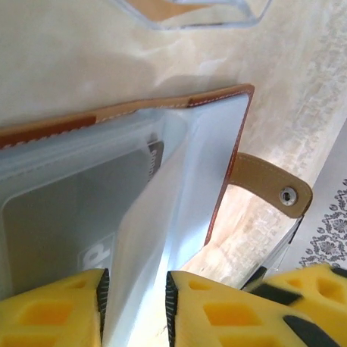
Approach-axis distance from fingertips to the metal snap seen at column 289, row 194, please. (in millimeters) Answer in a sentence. The metal snap seen at column 289, row 194 lies ahead of the gripper tips, along the gripper axis, by 68 mm.
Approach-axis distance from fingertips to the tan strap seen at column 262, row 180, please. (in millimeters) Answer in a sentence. The tan strap seen at column 262, row 180 lies ahead of the gripper tips, along the gripper axis, by 79 mm.
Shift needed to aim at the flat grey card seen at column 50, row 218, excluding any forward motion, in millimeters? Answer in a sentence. Before approaching the flat grey card seen at column 50, row 218, the arm must first move 21 mm to the left and 31 mm up.
